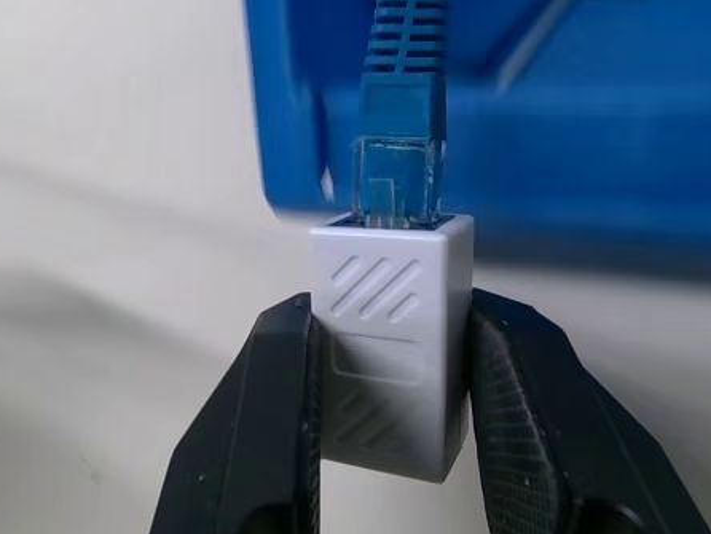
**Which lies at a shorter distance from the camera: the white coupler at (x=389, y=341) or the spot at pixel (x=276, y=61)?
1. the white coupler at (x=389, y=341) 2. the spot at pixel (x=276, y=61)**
1

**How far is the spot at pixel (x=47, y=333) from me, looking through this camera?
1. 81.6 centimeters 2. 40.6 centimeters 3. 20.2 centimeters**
3

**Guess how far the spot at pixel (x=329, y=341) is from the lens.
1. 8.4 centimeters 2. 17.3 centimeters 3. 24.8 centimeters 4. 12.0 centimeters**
1

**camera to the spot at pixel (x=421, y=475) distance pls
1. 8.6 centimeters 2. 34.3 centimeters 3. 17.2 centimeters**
1

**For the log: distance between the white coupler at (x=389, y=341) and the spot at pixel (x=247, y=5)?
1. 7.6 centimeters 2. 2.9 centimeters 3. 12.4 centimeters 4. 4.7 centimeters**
1

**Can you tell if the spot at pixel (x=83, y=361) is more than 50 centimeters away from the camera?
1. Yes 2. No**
2

